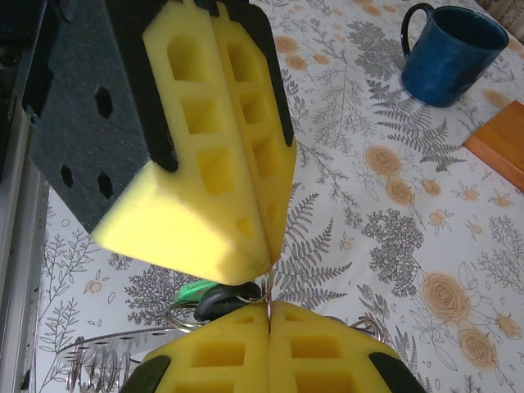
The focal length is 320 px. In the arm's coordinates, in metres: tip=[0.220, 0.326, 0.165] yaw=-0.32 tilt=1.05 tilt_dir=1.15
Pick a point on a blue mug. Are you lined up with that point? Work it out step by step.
Blue mug: at (450, 53)
Going straight down, the gripper lands at: (230, 373)
Gap right in the picture ≈ 0.220 m
Gap up in the picture ≈ 0.298 m
Picture right, in the arm's axes = (cos(yaw), sin(yaw)) = (cos(-0.32), sin(-0.32)) = (0.949, -0.315)
Picture up, in the arm's axes = (-sin(yaw), cos(yaw)) = (0.315, 0.949)
Move = gap right × picture right + gap up × picture up = 0.220 × (0.949, -0.315) + 0.298 × (0.315, 0.949) = (0.303, 0.214) m
Goal = tip + move = (0.220, 0.326) + (0.303, 0.214) = (0.523, 0.540) m
Distance to move = √(0.303² + 0.214²) = 0.371 m
Lined up (within 0.02 m)? 0.371 ≥ 0.02, so no
